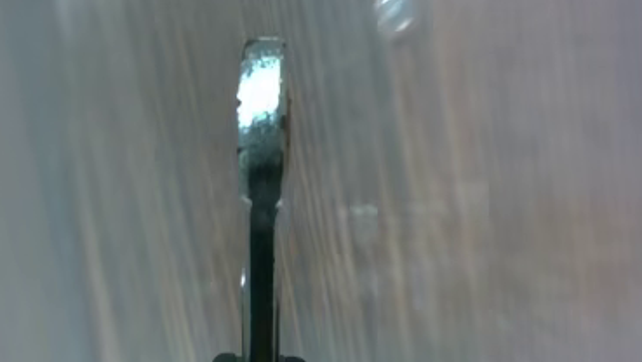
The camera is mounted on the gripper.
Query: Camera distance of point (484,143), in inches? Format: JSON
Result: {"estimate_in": 5.4}
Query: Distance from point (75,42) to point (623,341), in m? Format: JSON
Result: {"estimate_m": 0.153}
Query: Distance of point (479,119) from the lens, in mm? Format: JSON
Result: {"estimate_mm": 137}
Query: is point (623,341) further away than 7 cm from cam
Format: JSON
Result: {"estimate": true}
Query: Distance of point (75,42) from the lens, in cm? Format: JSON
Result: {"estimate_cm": 13.2}
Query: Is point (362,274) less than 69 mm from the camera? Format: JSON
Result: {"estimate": false}
